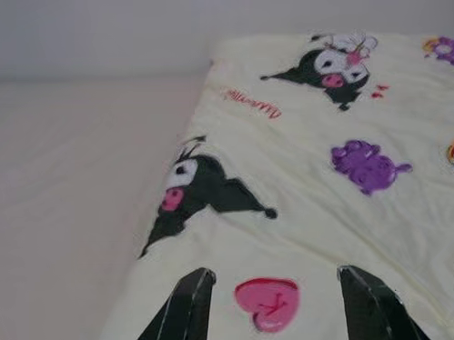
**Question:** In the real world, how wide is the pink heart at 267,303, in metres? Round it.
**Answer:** Something like 0.06 metres.

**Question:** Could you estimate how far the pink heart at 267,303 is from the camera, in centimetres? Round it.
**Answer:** 39 centimetres or so.

